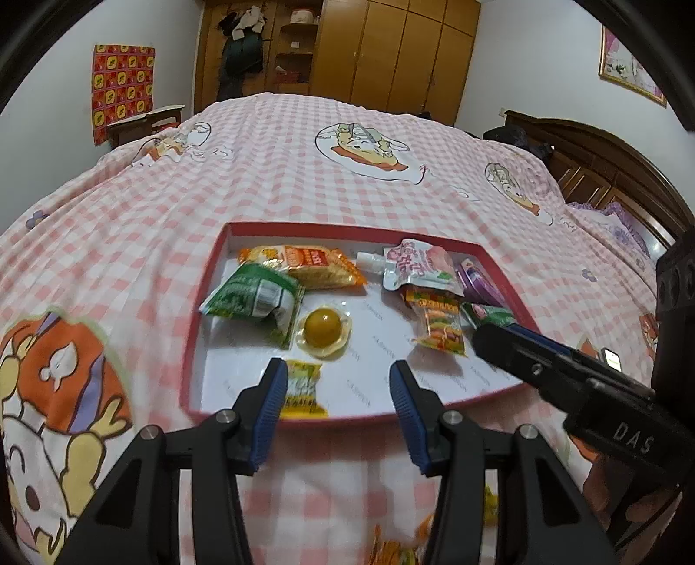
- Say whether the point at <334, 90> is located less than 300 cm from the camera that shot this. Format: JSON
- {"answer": true}
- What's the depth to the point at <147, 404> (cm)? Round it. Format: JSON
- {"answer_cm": 12}
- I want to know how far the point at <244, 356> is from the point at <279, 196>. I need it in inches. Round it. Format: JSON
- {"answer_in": 9}
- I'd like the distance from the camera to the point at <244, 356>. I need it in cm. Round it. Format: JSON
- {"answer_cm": 16}
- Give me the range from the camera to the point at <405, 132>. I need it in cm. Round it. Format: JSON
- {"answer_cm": 69}
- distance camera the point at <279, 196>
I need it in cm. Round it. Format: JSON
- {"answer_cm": 33}
